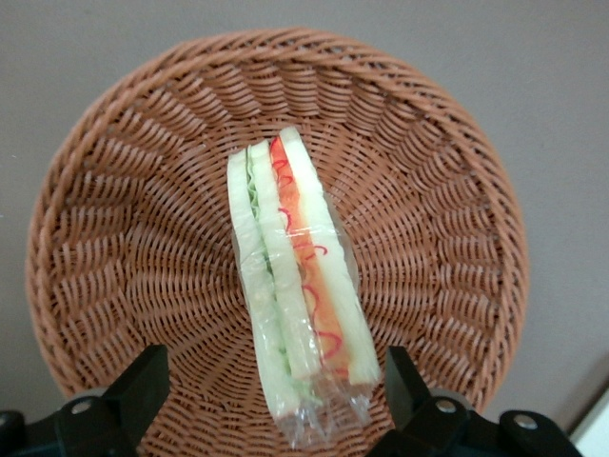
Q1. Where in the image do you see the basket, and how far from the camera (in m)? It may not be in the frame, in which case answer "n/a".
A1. (124, 238), 0.252m

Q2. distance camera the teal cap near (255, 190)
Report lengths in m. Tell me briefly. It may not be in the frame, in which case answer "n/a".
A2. n/a

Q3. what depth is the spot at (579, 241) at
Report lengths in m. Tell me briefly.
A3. Approximately 0.271m.

